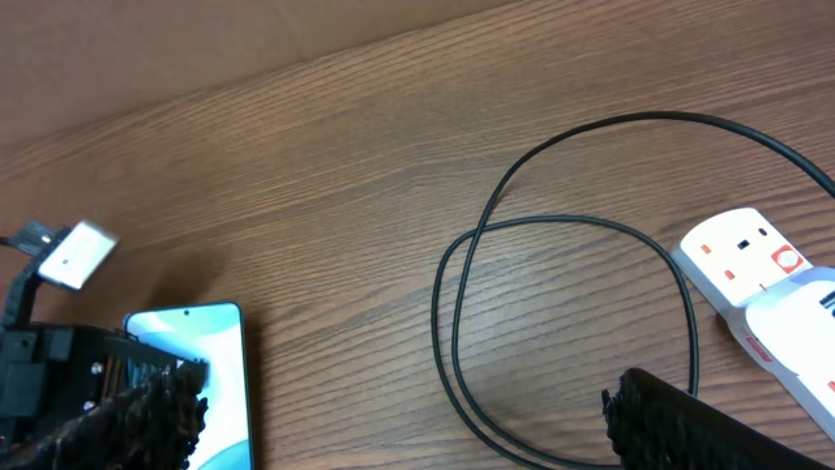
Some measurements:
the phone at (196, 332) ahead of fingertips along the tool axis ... 17.6 cm
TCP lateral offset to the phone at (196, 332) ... left 16.0 cm
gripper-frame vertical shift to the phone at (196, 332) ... down 12.2 cm
